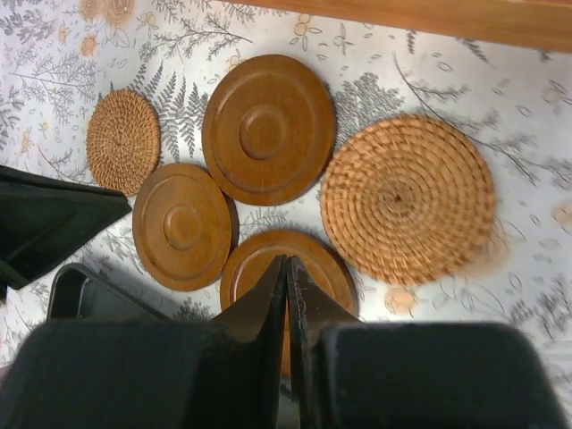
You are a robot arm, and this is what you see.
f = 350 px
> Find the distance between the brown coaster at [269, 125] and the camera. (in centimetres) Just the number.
25.5
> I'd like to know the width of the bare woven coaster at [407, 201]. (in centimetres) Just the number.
10.5
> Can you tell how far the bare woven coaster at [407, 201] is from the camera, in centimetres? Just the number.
21.8
